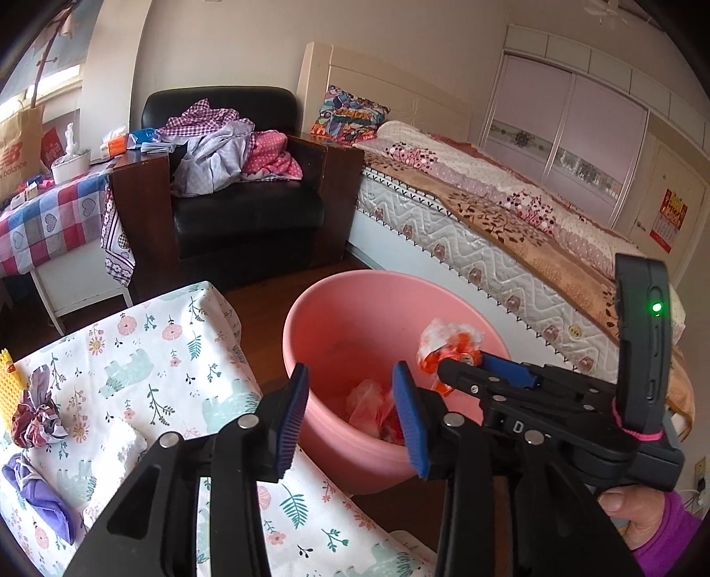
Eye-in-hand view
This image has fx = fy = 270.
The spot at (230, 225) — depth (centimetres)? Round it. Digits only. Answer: 80
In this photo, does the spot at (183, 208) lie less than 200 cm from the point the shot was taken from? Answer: yes
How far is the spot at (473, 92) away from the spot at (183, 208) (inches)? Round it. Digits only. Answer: 110
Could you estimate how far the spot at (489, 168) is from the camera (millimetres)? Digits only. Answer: 1002
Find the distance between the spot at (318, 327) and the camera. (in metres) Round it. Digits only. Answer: 0.30
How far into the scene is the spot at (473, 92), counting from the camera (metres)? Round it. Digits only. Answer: 1.93
